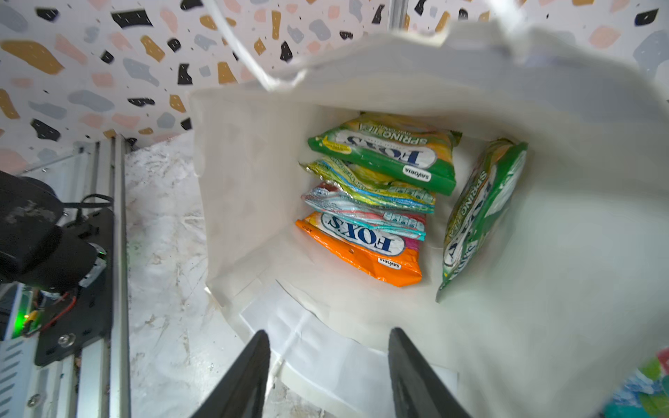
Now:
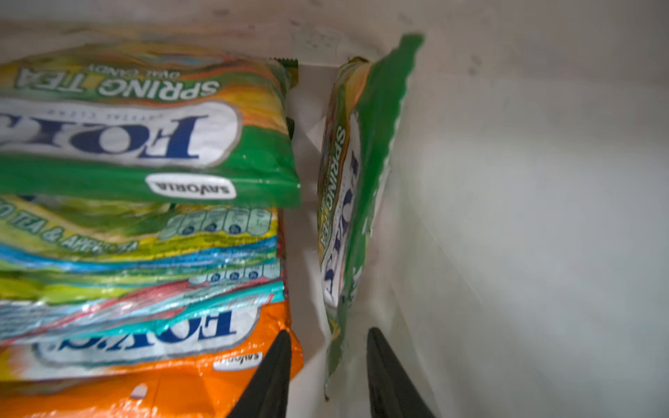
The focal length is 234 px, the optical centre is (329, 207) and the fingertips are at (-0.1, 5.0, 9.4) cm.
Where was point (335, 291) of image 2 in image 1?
[455, 253]
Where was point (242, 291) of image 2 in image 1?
[404, 230]
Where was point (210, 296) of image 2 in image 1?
[391, 225]
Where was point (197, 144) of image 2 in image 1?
[418, 160]
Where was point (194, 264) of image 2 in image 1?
[401, 203]
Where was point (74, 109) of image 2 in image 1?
[375, 139]
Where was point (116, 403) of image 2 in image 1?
[343, 251]
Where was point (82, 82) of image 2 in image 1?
[377, 130]
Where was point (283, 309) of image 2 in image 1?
[416, 253]
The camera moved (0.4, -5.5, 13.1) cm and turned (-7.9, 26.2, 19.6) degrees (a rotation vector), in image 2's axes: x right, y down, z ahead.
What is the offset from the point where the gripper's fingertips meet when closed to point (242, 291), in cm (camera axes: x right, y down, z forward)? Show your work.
In image 1: (404, 230)
Lens distortion: small
Corrected for the turn = (404, 230) rotated by (7.9, -26.2, -19.6) degrees = (294, 190)
Shift in y = 190 − 291 = -101 px
Pixels from centre = 190 − 207 = -17 px
Depth = (focal length × move down − pixels from centre × move ahead) / shift = (234 × (-5.5) − (-17) × 13.1) / (-101) = (-1287 − (-222.7)) / (-101) = -1064.3 / (-101) = 10.5 cm
Right of the camera ≈ -3.9 cm
Down from the camera ≈ 3.5 cm
From the fingertips = (right, down, depth) − fingertips = (-3.9, 3.5, 10.5) − (-0.1, 5.0, 9.4) = (-3.8, -1.5, 1.1) cm
Between the fingers? no
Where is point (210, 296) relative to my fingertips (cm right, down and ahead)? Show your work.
In image 1: (391, 225)
Lens distortion: small
Corrected for the turn = (391, 225) rotated by (7.9, -26.2, -19.6) degrees = (281, 189)
Shift in y = 189 − 296 = -107 px
Pixels from centre = 189 − 207 = -18 px
Depth = (focal length × move down − pixels from centre × move ahead) / shift = (234 × (-5.5) − (-18) × 13.1) / (-107) = (-1287 − (-235.8)) / (-107) = -1051.2 / (-107) = 9.8 cm
Right of the camera ≈ -5.0 cm
Down from the camera ≈ 3.5 cm
From the fingertips = (right, down, depth) − fingertips = (-5.0, 3.5, 9.8) − (-0.1, 5.0, 9.4) = (-4.9, -1.5, 0.4) cm
Between the fingers? maybe
